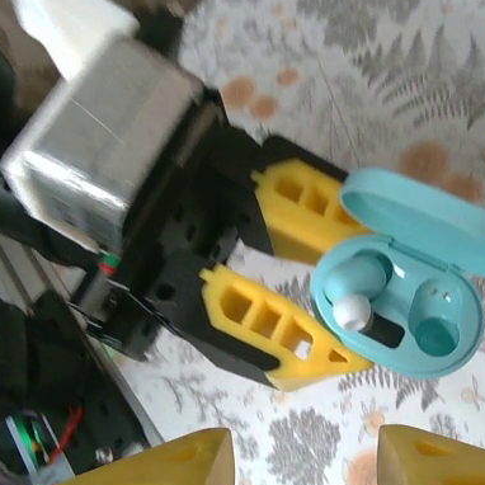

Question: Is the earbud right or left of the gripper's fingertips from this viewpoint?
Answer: right

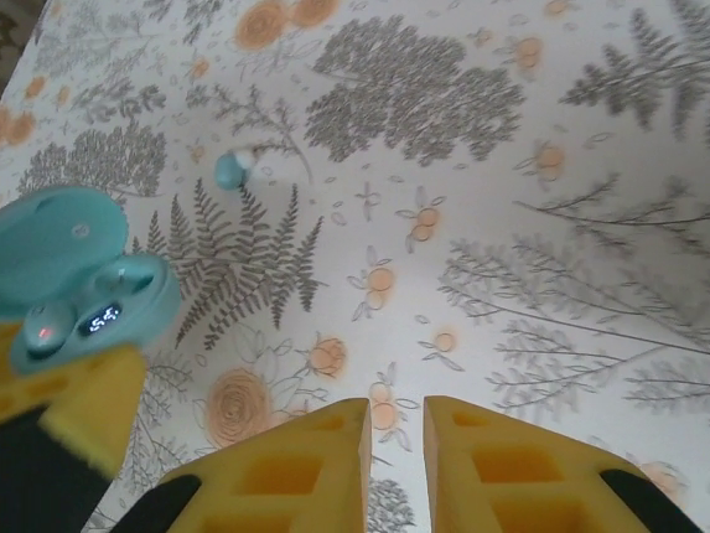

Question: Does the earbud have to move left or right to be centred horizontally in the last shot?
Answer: right

